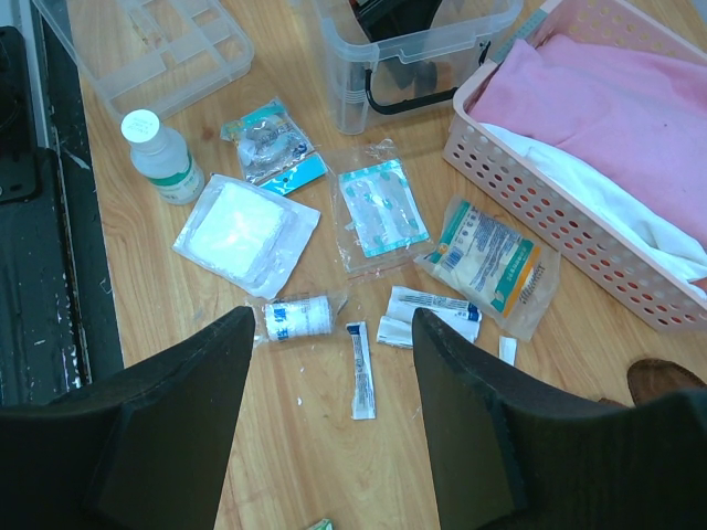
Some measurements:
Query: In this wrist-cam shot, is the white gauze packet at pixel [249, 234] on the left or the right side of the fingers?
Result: Left, no doubt.
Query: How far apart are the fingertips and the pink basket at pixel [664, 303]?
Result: Looks like 13.3 in.
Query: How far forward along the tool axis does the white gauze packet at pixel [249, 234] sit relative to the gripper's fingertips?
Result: Around 7.5 in forward.
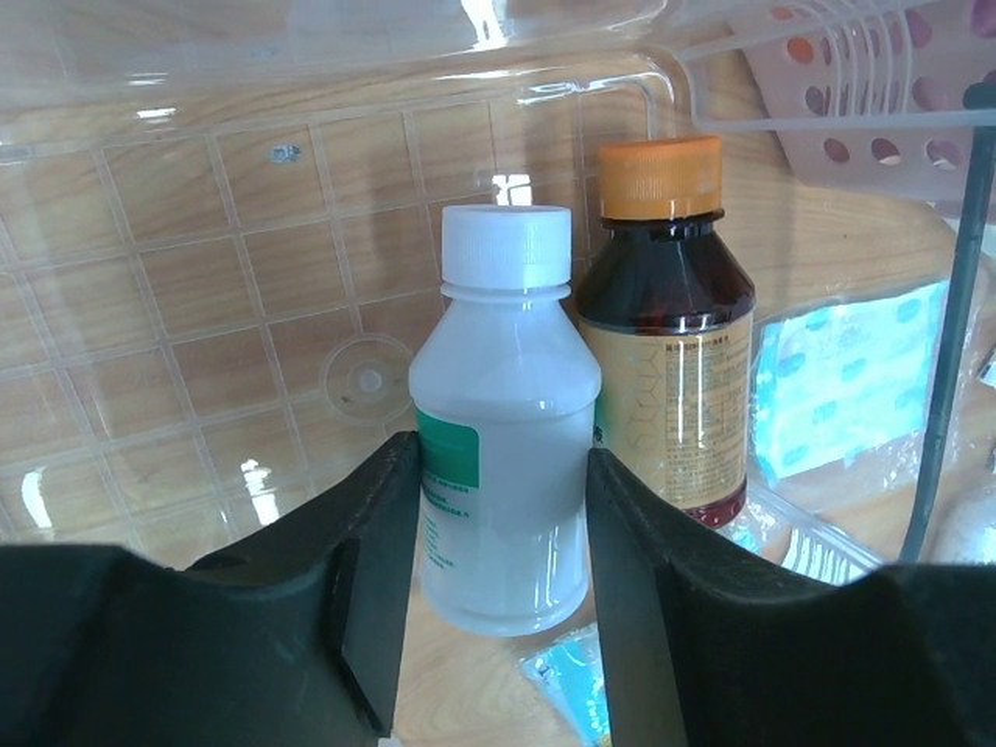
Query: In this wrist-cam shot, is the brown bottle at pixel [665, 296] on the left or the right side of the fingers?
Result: Right, no doubt.
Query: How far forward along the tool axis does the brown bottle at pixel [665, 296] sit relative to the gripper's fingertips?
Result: Around 1.0 in forward.
